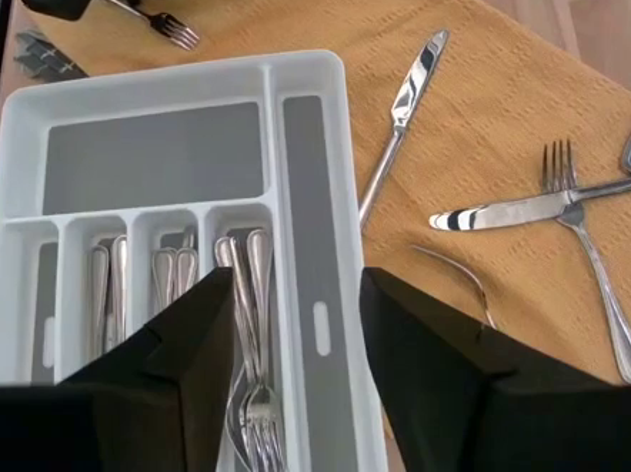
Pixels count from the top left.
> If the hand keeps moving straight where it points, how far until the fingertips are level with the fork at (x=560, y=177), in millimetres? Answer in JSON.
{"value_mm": 268}
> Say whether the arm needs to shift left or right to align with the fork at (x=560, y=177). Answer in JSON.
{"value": "right"}
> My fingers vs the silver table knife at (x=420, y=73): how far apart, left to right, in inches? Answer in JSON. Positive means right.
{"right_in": 5.4}
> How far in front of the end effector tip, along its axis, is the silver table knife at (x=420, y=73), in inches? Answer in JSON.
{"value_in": 13.4}
